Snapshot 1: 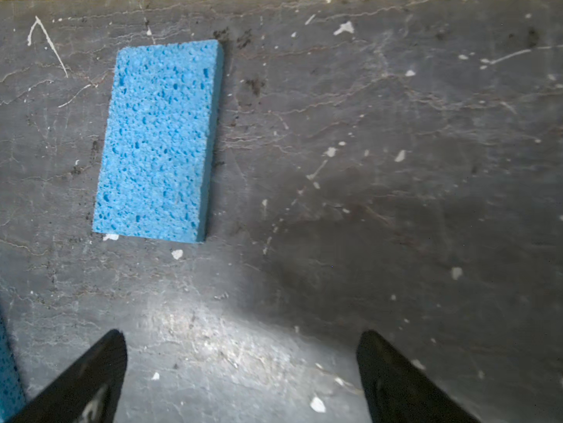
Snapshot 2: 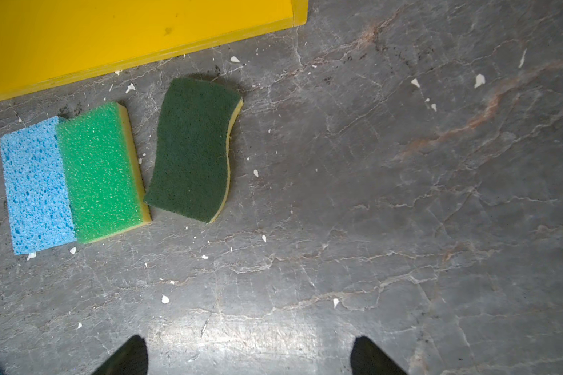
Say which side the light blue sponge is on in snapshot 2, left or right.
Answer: Left.
